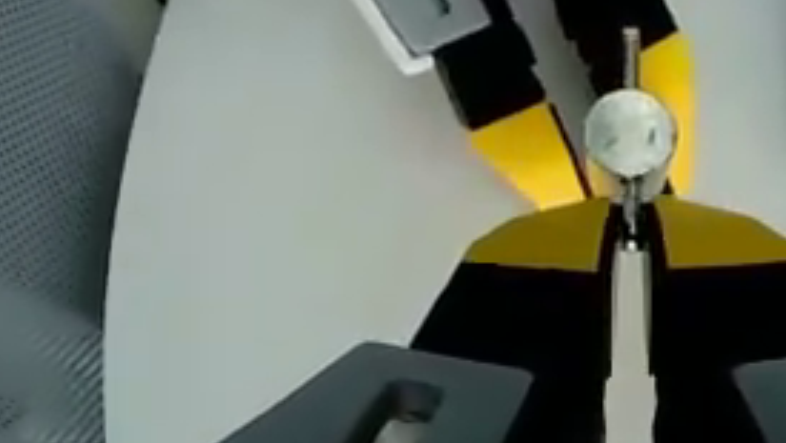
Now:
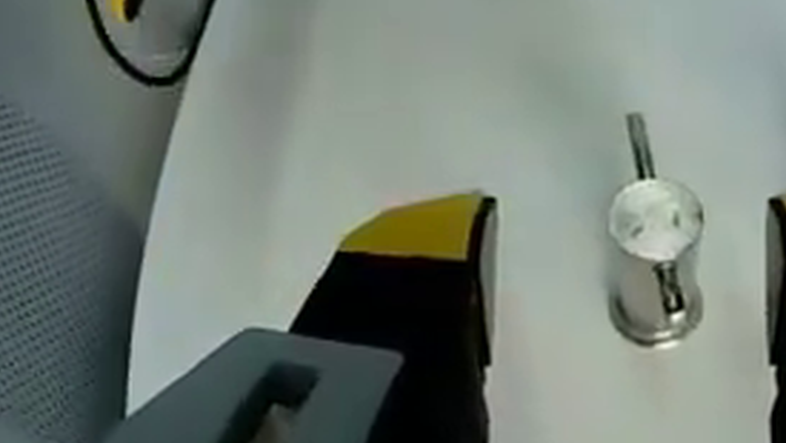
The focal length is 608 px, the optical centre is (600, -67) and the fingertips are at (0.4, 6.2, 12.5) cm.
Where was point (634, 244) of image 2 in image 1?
[605, 155]
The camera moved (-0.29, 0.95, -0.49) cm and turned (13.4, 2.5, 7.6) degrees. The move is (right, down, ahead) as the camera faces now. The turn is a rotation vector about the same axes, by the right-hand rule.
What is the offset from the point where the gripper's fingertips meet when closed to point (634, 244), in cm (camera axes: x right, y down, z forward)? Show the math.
In image 1: (605, 155)
Lens distortion: too large to triangulate
Depth: about 10.5 cm
Right of the camera: about 0.6 cm
Down from the camera: about 5.9 cm
Offset = (right, down, depth) - fingertips = (0.6, 5.9, 10.5) - (0.4, 6.2, 12.5) = (0.2, -0.3, -2.0) cm
Between the fingers? yes
